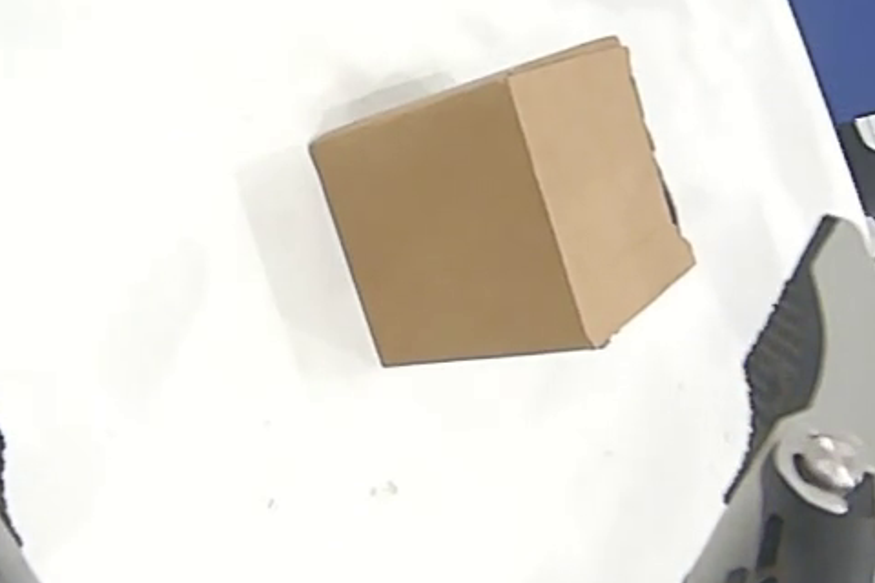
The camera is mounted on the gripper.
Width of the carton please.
My estimate is 111 millimetres.
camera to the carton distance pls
The depth is 265 millimetres.
